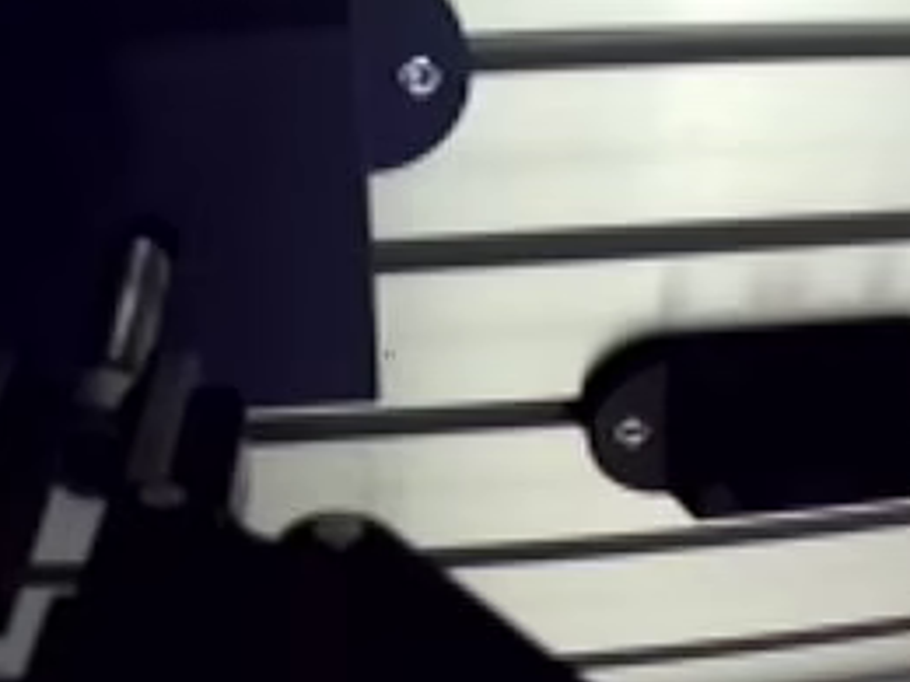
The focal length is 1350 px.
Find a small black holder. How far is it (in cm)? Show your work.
Location: (757, 417)
Edge pixels: (767, 326), (782, 507)
Size in pixels = sqrt((782 - 767)^2 + (507 - 326)^2) = 182 px
Physical size: about 4.5 cm
Distance from the camera = focal length * physical size / size in pixels = 1350 * 4.5 / 182 = 33.4 cm
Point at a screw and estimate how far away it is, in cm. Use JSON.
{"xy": [414, 75], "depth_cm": 27.5}
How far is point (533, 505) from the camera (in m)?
0.354
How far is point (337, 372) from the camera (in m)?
0.239
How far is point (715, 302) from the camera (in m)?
0.319
